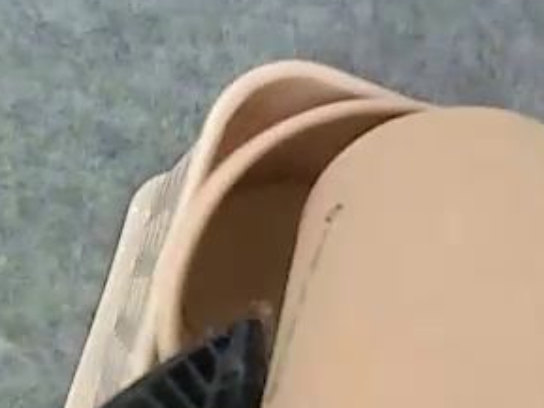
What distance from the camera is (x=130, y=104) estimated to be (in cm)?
30.2

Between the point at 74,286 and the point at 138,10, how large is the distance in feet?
0.326

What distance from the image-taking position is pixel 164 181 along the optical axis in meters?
0.296

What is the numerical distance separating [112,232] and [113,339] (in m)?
0.036

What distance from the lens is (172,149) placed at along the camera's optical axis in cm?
30.4

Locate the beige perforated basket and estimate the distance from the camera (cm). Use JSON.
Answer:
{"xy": [119, 309], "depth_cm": 29.1}

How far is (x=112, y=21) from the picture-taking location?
0.303 metres

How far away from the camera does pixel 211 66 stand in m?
0.310

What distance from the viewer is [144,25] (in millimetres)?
306

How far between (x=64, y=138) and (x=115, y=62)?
1.25 inches

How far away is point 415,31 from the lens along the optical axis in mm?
330

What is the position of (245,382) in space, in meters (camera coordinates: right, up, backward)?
(-0.004, -0.025, -0.118)

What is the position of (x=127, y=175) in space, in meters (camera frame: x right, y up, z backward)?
(-0.050, 0.010, -0.299)

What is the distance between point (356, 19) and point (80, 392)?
0.552ft

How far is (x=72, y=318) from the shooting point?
29.0 centimetres
